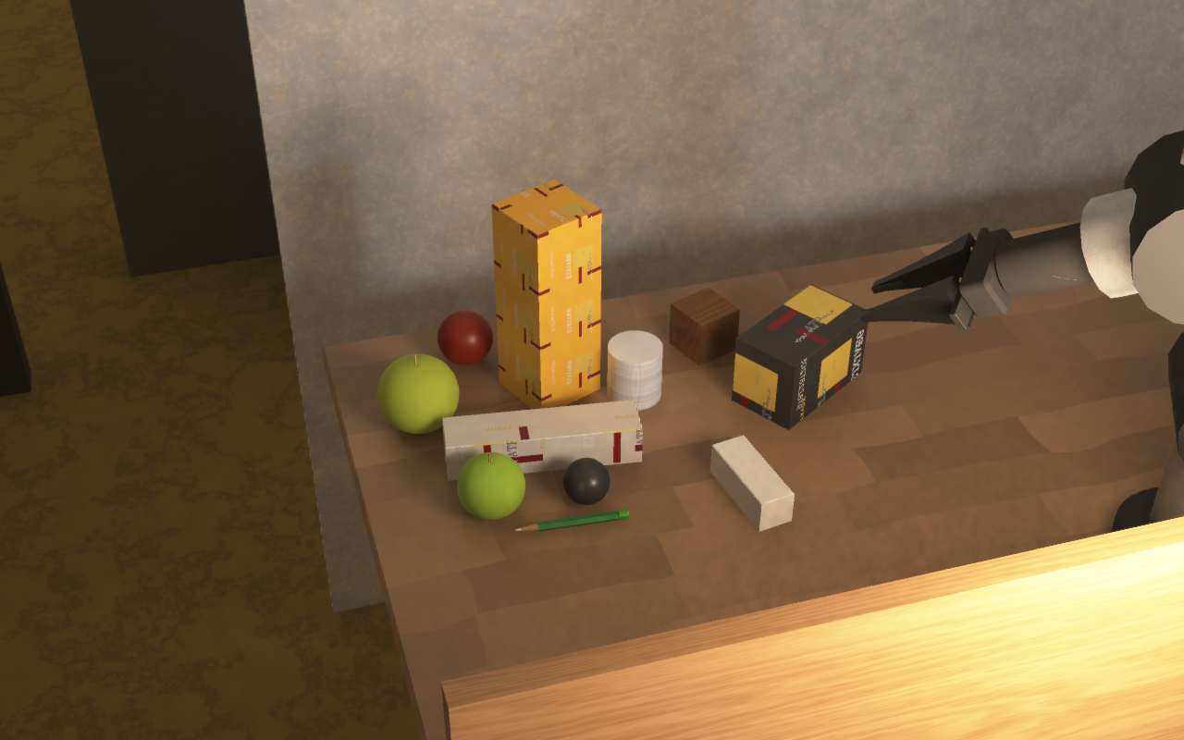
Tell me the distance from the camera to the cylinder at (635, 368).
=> Around 145 cm.
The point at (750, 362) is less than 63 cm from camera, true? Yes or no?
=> No.
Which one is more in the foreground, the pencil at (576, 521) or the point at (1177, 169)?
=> The point at (1177, 169).
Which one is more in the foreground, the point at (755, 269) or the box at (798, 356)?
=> The box at (798, 356).
